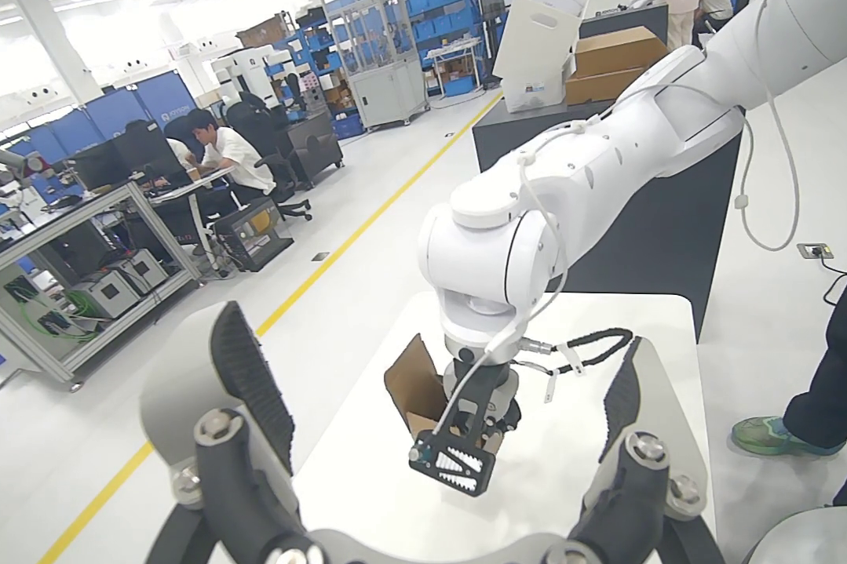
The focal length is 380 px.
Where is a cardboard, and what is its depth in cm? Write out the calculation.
Pixel: (629, 49)
Opposite edges: (575, 57), (664, 44)
Size in the image = √((664 − 575)² + (57 − 44)²) = 90 px
Physical size ≈ 22.6 cm
Depth = focal length × physical size / size in the image = 380 × 22.6 / 90 = 95.4 cm
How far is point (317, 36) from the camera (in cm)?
658.1
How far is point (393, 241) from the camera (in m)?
2.745
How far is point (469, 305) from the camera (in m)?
0.332
